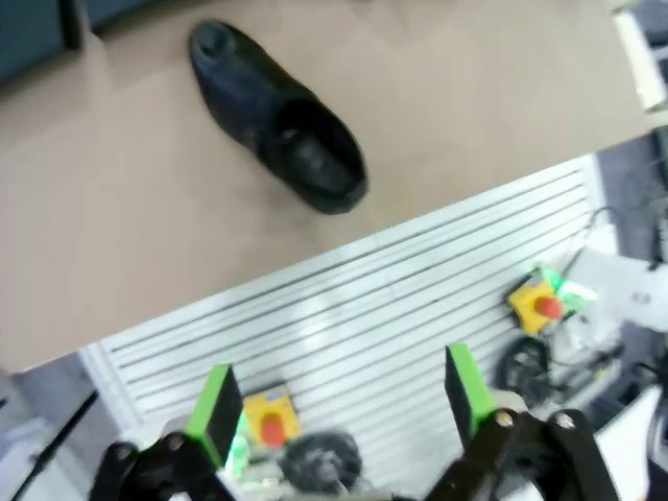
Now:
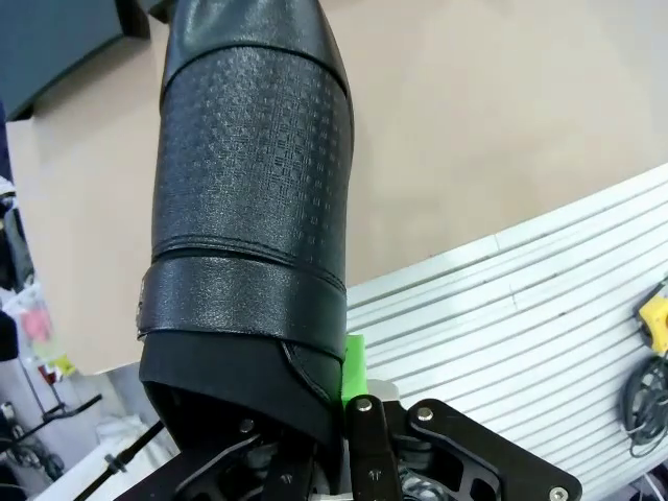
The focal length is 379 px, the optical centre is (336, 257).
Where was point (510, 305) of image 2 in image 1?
[387, 294]
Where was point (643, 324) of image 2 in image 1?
[513, 309]
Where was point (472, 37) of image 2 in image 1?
[363, 69]
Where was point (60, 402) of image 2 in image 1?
out of view
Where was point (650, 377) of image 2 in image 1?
[524, 355]
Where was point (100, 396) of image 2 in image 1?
[5, 400]
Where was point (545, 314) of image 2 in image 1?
[420, 301]
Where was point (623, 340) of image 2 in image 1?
[495, 323]
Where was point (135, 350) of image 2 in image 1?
[61, 344]
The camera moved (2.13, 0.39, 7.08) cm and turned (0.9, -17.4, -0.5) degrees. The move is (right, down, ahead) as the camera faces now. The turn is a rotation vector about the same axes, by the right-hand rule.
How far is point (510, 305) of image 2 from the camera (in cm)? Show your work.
Same point in image 1: (387, 294)
Lens distortion: too large to triangulate
Depth by eye ~ 49.2 cm
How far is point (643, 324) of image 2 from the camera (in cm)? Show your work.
Same point in image 1: (513, 309)
Lens distortion: too large to triangulate
Depth by eye ~ 45.2 cm
